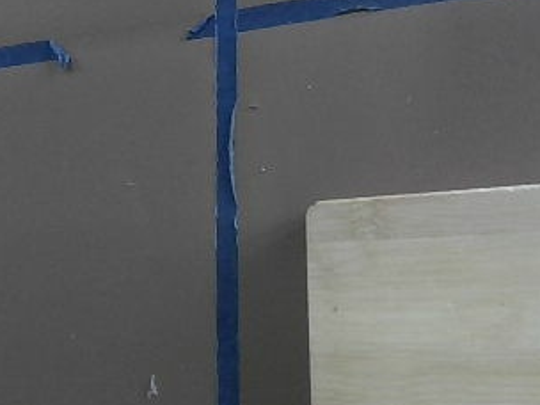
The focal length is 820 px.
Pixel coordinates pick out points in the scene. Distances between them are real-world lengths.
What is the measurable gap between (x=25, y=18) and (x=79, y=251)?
11.5cm

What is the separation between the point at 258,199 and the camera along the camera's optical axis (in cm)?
33.3

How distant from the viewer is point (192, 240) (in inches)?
13.57

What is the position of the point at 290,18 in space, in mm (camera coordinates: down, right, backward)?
(-76, 8, -334)

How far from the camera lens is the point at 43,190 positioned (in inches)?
15.00

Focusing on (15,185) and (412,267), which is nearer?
(412,267)

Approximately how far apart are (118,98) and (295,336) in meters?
0.133

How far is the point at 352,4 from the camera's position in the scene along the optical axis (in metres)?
0.322

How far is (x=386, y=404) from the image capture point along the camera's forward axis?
0.288 metres

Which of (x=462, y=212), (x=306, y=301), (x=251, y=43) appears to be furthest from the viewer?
(x=251, y=43)

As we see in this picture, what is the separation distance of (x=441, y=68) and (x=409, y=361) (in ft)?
0.356

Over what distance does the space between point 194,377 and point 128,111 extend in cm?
11.7

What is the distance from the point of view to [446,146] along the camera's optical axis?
0.300m

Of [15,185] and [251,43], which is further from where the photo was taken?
[15,185]

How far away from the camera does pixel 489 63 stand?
0.296 meters

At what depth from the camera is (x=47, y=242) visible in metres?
0.377

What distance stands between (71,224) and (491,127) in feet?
0.618

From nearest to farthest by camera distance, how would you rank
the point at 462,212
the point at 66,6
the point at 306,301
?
1. the point at 462,212
2. the point at 306,301
3. the point at 66,6

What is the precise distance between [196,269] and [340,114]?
87 mm

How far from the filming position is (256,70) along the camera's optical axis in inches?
13.33

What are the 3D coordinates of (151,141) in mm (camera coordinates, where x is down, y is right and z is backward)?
(-27, -50, -358)

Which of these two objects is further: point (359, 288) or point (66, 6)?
point (66, 6)

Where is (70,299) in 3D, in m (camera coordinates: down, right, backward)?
(0.041, -0.086, -0.369)
